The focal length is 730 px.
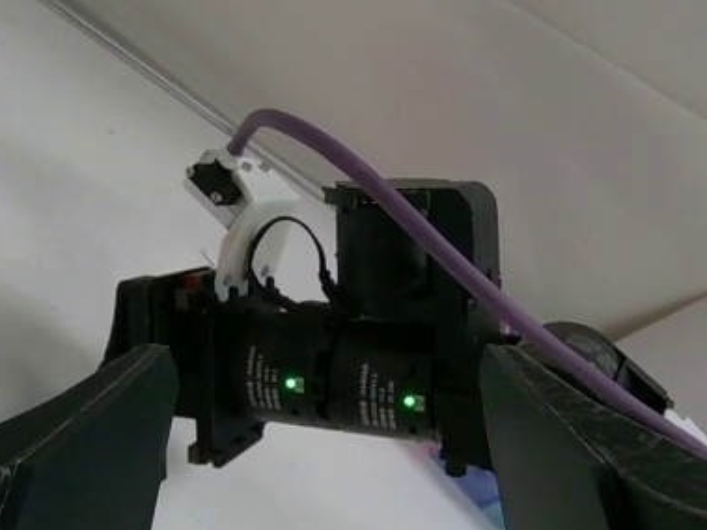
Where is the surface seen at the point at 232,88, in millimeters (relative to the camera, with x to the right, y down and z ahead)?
(-119, -172, 718)

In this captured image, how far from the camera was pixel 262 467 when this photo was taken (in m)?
0.503

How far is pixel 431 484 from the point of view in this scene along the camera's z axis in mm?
640

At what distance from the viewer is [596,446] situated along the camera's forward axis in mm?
89

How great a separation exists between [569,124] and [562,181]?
0.080m

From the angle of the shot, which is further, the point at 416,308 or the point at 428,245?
the point at 416,308

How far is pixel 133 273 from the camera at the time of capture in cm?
51.0

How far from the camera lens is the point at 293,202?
37.8 cm

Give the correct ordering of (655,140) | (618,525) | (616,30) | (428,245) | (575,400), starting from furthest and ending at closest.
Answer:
(655,140) > (616,30) > (428,245) > (575,400) > (618,525)

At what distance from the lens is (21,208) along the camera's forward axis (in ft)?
1.535

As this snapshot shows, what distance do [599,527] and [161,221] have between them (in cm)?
51.6

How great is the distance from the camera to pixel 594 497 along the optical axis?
0.078 m

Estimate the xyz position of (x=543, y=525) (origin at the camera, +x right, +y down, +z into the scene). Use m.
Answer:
(0.026, 0.036, 0.101)

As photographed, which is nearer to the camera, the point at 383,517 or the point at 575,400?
the point at 575,400

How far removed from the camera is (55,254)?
1.532 ft

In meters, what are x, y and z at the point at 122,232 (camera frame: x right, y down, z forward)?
(-0.166, -0.023, 0.523)

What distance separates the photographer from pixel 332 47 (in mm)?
686

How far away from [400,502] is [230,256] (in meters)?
0.329

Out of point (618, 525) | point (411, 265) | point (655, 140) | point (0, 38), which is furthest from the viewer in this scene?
point (655, 140)

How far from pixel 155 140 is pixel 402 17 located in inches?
9.74

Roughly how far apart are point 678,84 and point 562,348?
556mm

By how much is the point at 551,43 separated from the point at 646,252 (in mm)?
339

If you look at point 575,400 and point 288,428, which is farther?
point 288,428
